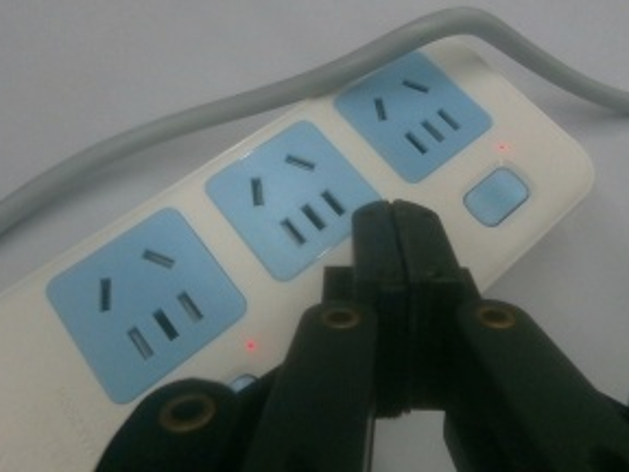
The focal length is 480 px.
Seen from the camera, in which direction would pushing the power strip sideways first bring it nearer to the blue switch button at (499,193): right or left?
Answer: right
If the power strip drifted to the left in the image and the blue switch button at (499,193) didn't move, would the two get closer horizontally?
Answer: no
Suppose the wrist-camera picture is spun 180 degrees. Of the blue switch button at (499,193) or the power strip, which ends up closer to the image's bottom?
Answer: the blue switch button
